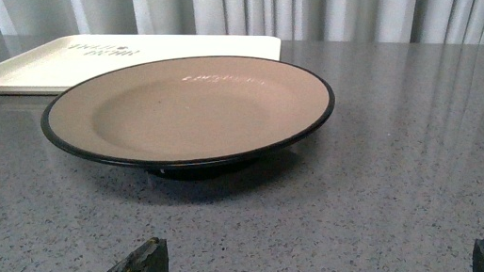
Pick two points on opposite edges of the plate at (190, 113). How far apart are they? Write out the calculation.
Actual size: about 21.2 cm
Edge pixels: (44, 133), (332, 93)
Apparent size = sqrt((332 - 44)^2 + (133 - 93)^2) = 291 px
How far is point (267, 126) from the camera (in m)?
0.32
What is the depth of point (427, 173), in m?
0.30
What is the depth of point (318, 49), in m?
0.63
